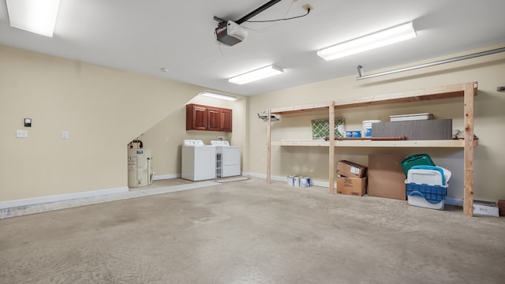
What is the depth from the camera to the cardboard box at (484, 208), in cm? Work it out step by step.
Edge pixels: (473, 207), (498, 209)
Real size across the view ≈ 38.1 cm
Size in pixels = √((498 - 473)² + (209 - 207)²) = 25 px
Focal length ≈ 220 px
Distance = focal length × real size / size in pixels = 220 × 38.1 / 25 = 335.3 cm
